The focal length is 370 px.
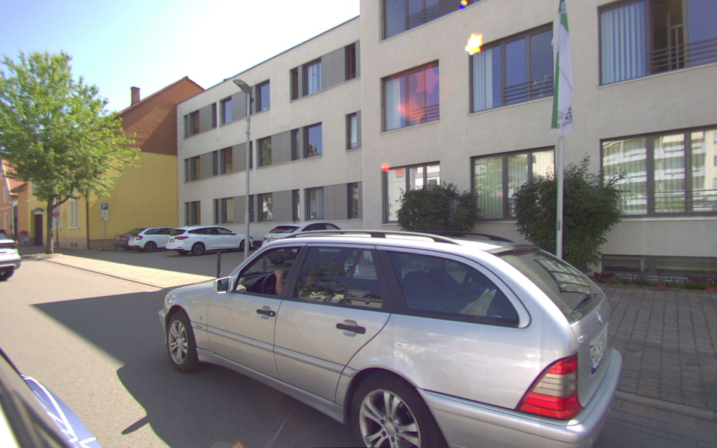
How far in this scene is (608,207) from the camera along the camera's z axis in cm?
789

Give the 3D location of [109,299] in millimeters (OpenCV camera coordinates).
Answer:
(-5167, 1582, 7910)

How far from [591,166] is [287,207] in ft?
49.5

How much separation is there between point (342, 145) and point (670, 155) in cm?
1254

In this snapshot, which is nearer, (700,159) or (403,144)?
(700,159)

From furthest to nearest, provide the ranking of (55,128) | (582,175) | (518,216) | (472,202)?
(55,128) > (472,202) > (518,216) > (582,175)

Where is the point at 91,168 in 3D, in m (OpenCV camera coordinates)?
(-15.25, -3.04, 21.71)

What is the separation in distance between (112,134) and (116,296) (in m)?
19.1

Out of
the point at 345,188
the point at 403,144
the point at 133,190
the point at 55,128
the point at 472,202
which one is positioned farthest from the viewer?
the point at 133,190

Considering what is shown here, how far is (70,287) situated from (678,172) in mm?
15223

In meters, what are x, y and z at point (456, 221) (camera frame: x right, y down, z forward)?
(3.23, -0.05, 11.64)

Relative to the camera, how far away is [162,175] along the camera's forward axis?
28.7 metres

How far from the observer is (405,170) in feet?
44.3

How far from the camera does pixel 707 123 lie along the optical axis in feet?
26.8

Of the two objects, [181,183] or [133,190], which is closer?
[133,190]

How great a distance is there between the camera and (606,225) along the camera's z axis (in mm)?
8173

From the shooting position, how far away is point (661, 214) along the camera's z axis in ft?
28.3

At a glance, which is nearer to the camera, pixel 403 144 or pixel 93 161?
pixel 403 144

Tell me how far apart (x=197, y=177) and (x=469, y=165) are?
25405mm

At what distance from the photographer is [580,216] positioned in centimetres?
812

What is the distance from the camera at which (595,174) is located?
8719mm

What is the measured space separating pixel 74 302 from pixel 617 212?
1159 centimetres

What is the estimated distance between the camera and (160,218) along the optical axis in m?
28.5
